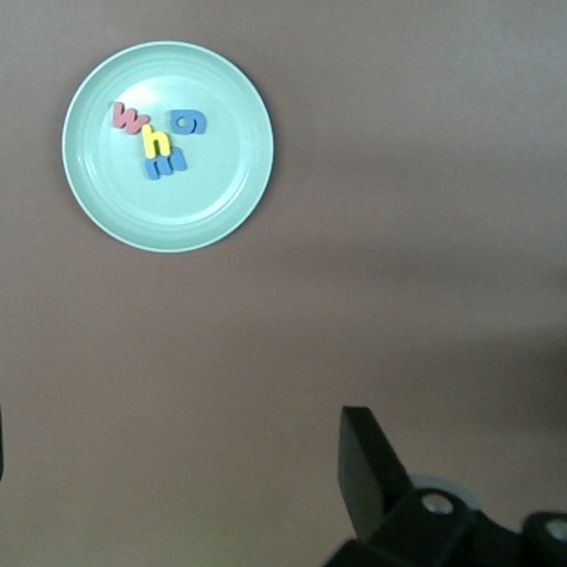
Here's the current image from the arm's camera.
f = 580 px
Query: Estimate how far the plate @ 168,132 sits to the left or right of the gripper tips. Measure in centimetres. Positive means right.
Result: -2.9
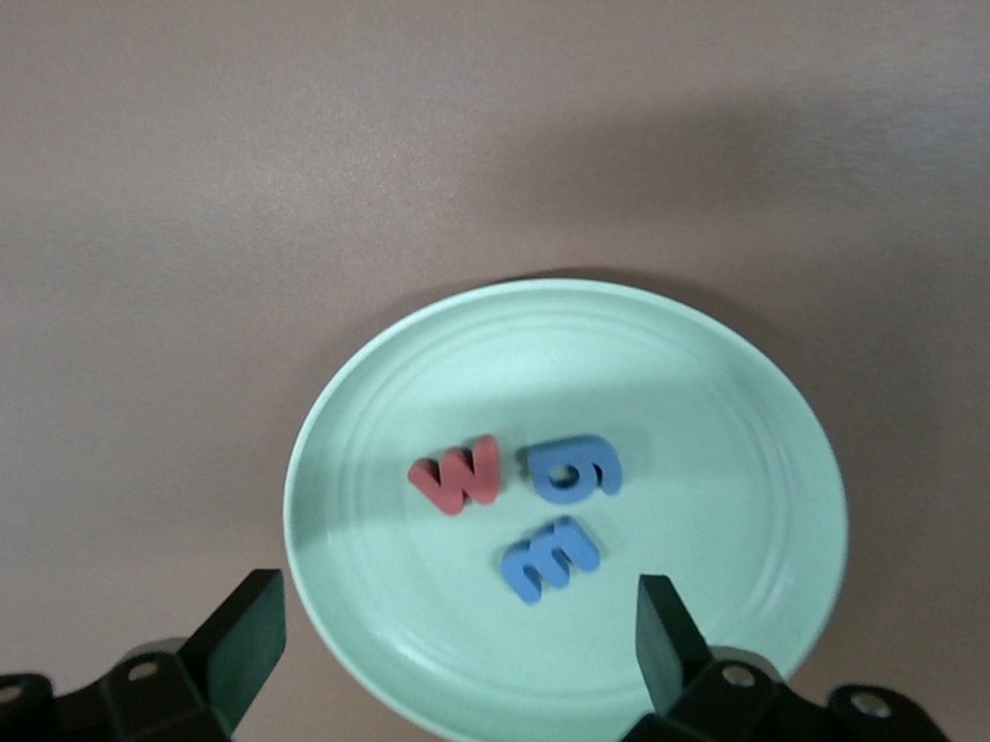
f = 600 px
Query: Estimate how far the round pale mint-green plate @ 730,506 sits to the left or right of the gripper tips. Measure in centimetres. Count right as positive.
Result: +9.6
